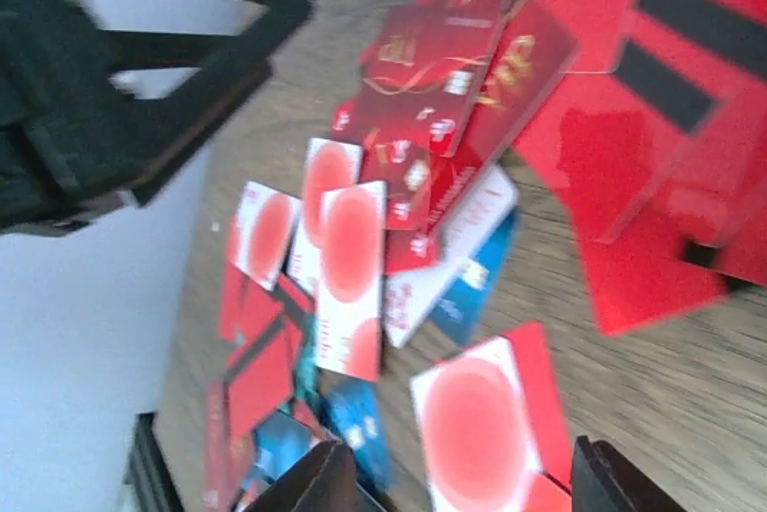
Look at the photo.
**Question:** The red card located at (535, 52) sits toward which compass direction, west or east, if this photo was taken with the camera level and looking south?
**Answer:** west

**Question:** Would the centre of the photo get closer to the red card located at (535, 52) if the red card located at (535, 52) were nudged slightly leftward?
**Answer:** yes

